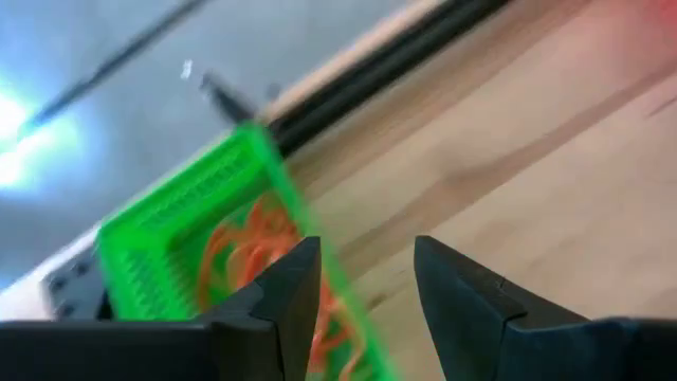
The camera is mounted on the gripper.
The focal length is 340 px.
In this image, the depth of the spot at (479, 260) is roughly 195 mm.
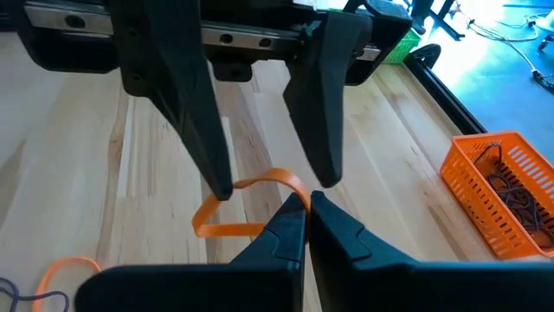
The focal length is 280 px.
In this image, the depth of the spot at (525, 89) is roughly 2263 mm.
